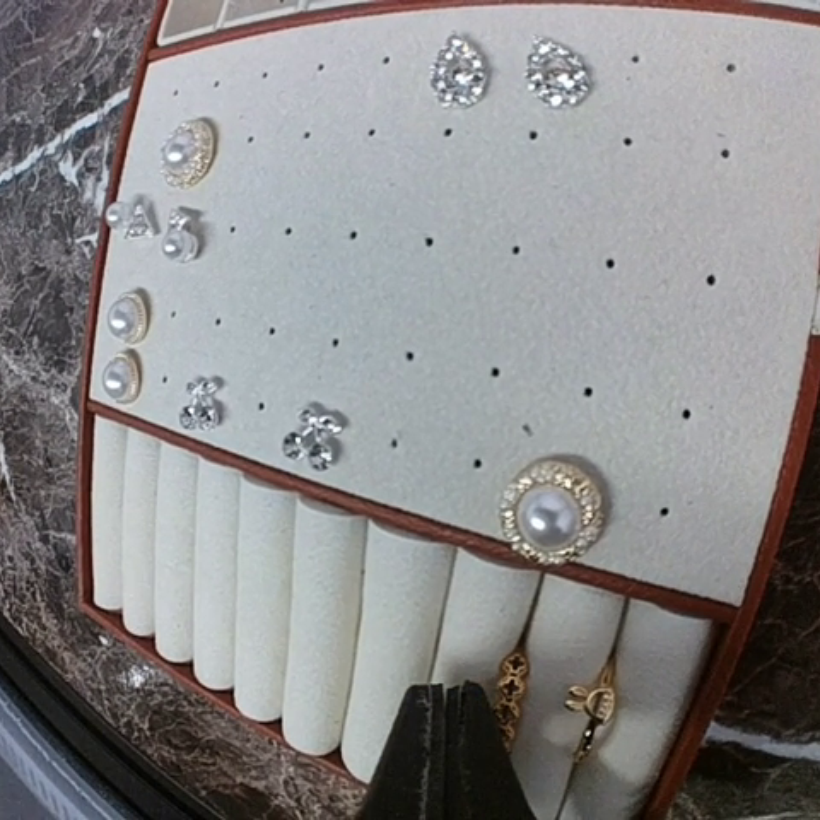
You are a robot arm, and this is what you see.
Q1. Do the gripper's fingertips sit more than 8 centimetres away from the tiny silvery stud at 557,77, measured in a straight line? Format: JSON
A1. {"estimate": true}

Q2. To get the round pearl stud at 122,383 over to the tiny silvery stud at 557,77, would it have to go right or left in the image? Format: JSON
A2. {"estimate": "right"}

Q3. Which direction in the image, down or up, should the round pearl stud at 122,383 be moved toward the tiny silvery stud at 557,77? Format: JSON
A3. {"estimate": "up"}

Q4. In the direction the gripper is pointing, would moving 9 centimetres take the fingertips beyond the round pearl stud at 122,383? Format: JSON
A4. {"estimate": true}

